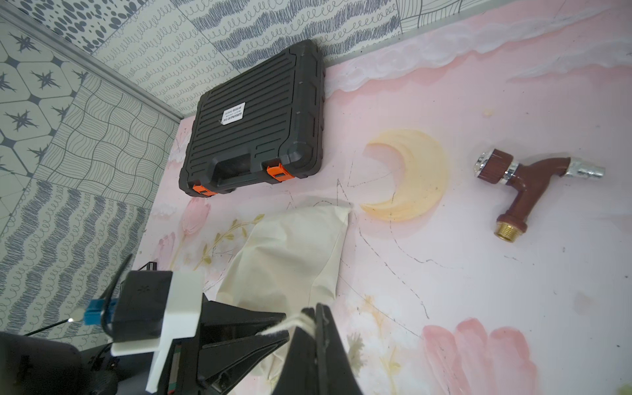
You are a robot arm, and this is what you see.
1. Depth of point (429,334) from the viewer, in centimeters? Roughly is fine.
28 cm.
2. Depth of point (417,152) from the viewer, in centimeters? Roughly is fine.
35 cm.
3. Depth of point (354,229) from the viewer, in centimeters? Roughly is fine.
37 cm.
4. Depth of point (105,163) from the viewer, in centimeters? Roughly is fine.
67 cm.
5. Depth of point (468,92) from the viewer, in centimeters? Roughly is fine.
34 cm.
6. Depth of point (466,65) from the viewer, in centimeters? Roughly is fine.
36 cm.
